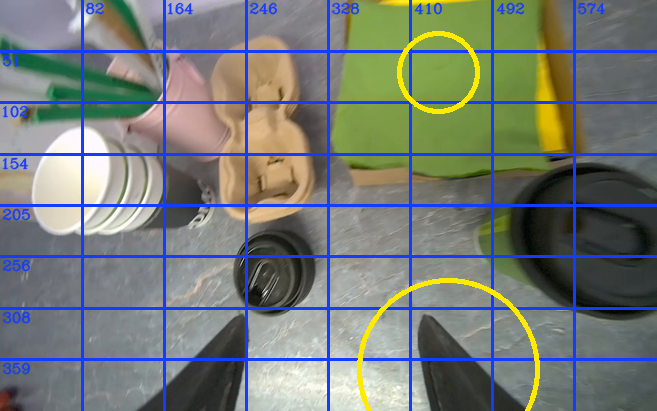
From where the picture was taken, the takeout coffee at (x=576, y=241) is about 13.4 centimetres away.
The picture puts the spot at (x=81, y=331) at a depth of 34.5 centimetres.
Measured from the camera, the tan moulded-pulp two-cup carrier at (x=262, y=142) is 27.7 centimetres away.
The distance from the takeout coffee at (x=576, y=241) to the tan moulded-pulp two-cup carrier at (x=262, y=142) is 28.0 centimetres.
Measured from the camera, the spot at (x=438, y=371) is 7.4 centimetres away.
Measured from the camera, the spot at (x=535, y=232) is 14.5 centimetres away.
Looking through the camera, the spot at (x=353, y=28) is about 27.2 centimetres away.
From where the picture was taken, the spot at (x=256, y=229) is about 31.3 centimetres away.
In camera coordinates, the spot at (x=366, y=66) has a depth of 25.8 centimetres.
